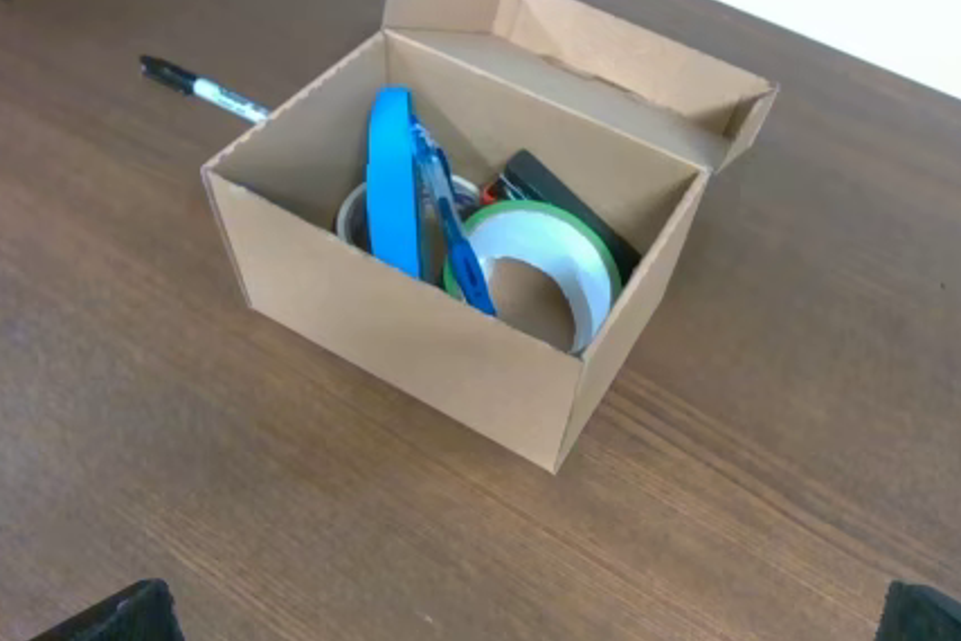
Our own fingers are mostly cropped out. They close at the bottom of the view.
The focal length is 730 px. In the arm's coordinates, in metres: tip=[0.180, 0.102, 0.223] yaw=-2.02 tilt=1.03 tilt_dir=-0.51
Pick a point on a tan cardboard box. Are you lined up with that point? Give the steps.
Tan cardboard box: at (534, 75)
Spot straight below the gripper: below the picture
Error right in the picture ~ 0.010 m
Error up in the picture ~ 0.340 m
Picture right, in the arm's axes = (cos(yaw), sin(yaw)) = (cos(-2.02), sin(-2.02)) = (-0.434, -0.901)
Picture up, in the arm's axes = (-sin(yaw), cos(yaw)) = (0.901, -0.434)
Move = error right * picture right + error up * picture up = 0.010 * (-0.434, -0.901) + 0.340 * (0.901, -0.434) = (0.302, -0.157) m
New position = tip + move = (0.180, 0.102) + (0.302, -0.157) = (0.482, -0.055) m
Distance to move = sqrt(0.302**2 + (-0.157)**2) = 0.340 m
Lined up (within 0.02 m)? 0.340 >= 0.02, so no
